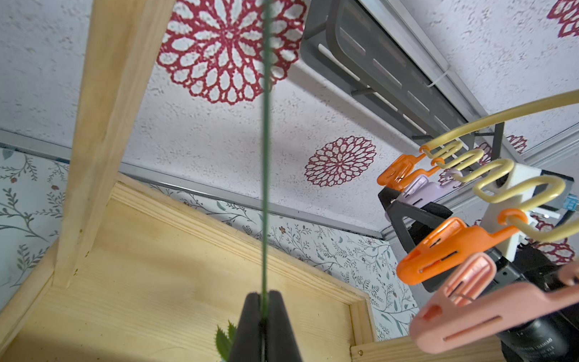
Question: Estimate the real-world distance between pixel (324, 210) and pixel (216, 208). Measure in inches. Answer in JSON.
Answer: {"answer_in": 13.6}

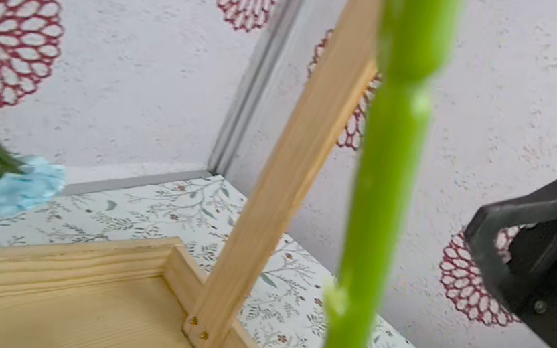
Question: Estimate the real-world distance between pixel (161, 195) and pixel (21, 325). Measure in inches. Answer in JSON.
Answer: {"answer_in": 12.7}

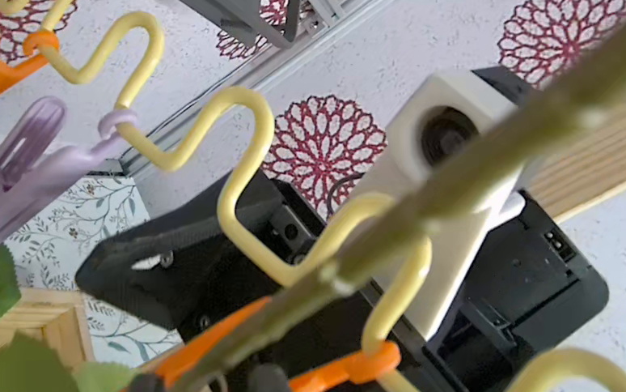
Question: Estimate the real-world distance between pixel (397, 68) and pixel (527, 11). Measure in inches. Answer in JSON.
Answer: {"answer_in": 7.3}

